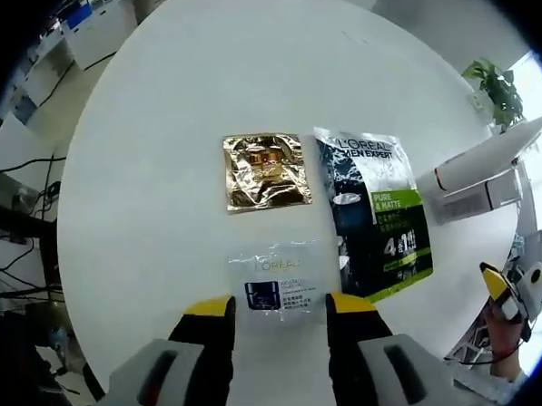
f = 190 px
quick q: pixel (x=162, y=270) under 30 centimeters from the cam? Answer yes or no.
yes
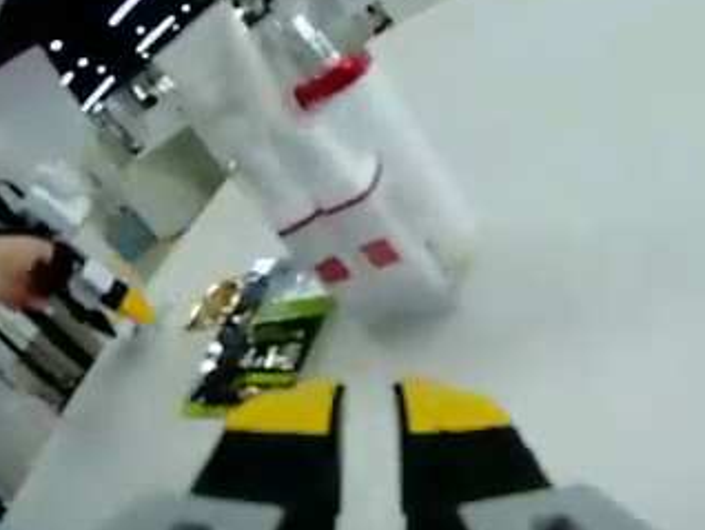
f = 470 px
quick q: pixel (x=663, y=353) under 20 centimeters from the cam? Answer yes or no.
yes
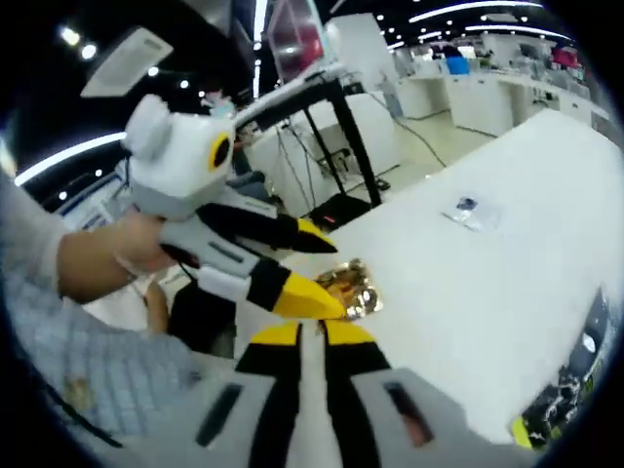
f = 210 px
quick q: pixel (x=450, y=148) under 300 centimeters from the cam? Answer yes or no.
yes
